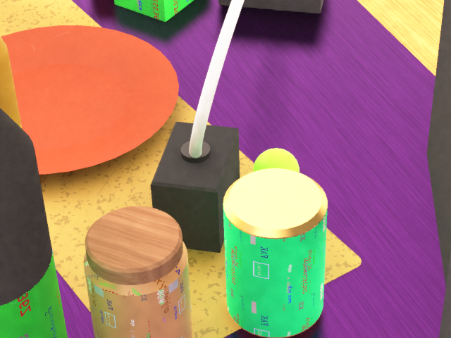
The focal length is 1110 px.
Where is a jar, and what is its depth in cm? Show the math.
Pixel: (138, 275)
Endpoints: (85, 277), (188, 270)
Apparent size = sqrt((188 - 85)**2 + (277 - 270)**2) = 103 px
True size ~ 6.8 cm
Distance = focal length * true size / apparent size = 1110 * 6.8 / 103 = 73.3 cm
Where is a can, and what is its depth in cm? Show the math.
Pixel: (275, 252)
Endpoints: (225, 253), (325, 253)
Apparent size = 325 - 225 = 100 px
True size ~ 7.2 cm
Distance = focal length * true size / apparent size = 1110 * 7.2 / 100 = 79.9 cm
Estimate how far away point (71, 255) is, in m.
0.906
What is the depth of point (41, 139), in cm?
102.0
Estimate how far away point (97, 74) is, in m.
1.098
